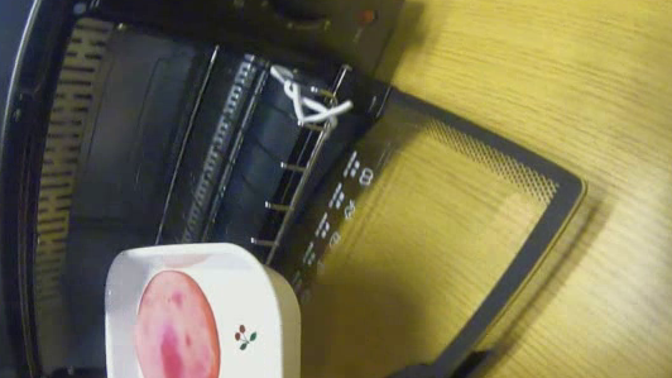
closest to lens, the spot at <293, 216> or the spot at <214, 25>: the spot at <214, 25>
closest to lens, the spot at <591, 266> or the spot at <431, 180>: the spot at <591, 266>
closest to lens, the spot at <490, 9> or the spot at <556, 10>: the spot at <556, 10>
